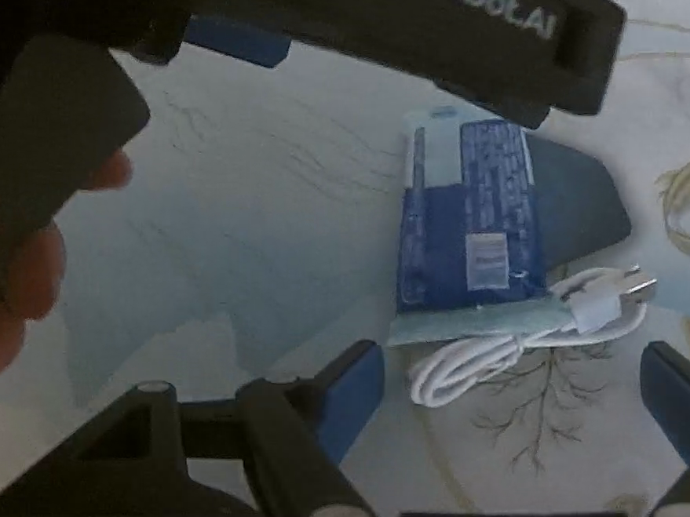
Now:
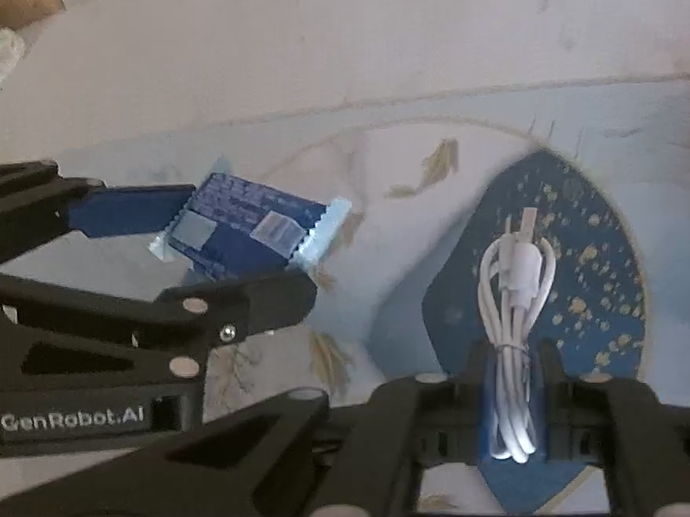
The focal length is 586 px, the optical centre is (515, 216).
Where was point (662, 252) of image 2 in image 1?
out of view
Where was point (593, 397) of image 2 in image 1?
on the gripper
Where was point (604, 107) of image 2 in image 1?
out of view
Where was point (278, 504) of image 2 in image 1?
on the gripper
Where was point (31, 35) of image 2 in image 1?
out of view
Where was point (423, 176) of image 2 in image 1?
out of view
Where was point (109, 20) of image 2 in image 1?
out of view
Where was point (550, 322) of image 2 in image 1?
out of view
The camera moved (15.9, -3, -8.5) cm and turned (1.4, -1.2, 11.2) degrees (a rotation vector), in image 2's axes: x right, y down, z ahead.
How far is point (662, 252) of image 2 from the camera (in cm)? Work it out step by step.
Match in image 1: out of view, so can't triangulate
Depth ~ 27.2 cm
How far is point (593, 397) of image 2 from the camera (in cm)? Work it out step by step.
Match in image 1: it moves with the camera, so can't triangulate
Depth ~ 9.7 cm
